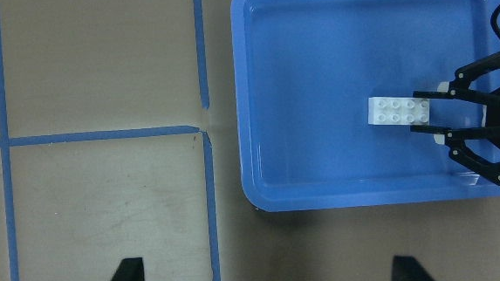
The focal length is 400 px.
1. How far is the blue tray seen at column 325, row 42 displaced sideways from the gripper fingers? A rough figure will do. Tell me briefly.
Probably 0.09 meters right.
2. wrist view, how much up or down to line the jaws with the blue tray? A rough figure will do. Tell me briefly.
Go 0.11 meters up.
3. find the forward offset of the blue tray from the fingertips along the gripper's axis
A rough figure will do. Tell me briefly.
It's 0.35 meters.
